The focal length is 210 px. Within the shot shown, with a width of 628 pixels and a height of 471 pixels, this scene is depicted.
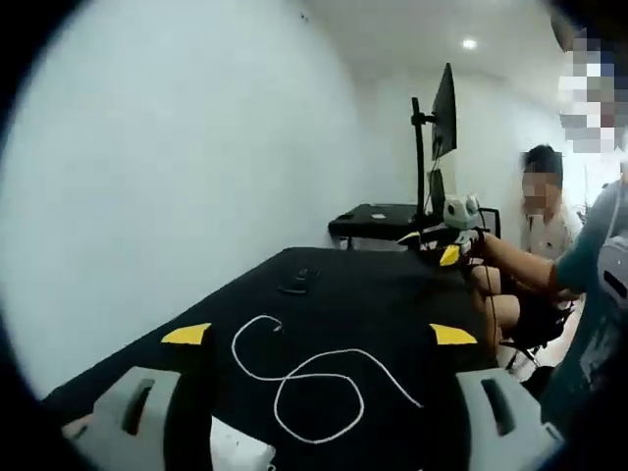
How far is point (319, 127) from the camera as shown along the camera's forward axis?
3.718 feet

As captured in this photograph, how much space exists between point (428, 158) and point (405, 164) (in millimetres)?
280

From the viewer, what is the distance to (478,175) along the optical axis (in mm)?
1783

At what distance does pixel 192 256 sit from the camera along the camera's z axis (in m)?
0.468

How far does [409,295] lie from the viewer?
467 millimetres

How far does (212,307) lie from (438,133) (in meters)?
1.095

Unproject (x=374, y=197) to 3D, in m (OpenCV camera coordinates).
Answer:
(0.657, -0.452, 2.337)

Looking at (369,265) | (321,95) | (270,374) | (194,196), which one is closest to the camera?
(270,374)

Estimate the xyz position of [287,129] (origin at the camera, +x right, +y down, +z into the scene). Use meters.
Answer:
(-0.138, -0.480, 0.835)

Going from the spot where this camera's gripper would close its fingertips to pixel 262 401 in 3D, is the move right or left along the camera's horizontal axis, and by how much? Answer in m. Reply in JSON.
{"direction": "left", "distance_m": 0.076}

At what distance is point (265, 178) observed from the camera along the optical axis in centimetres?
73.4

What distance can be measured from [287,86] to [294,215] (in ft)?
2.070

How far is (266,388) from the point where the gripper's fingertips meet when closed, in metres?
0.224

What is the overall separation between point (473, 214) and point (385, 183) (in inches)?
80.37

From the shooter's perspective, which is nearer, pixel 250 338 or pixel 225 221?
pixel 250 338

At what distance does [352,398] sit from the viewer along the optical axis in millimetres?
220

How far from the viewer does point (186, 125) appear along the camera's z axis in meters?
0.397

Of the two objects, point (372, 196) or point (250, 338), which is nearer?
point (250, 338)

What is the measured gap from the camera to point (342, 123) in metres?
1.533

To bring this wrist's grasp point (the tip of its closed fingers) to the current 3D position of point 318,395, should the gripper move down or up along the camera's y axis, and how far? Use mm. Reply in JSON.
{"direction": "down", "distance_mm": 174}

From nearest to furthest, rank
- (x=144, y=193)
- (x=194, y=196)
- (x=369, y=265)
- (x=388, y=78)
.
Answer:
1. (x=144, y=193)
2. (x=194, y=196)
3. (x=369, y=265)
4. (x=388, y=78)

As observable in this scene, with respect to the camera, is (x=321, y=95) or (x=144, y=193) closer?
(x=144, y=193)

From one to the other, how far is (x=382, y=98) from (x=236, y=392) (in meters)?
2.650

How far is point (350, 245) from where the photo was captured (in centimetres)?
143.4

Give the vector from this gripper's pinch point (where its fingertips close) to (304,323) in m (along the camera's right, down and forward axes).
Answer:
(-0.025, 0.130, 0.281)

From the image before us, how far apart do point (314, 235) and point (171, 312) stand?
0.854 m

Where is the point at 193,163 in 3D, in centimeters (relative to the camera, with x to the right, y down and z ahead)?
(-32.1, -18.9, 44.4)
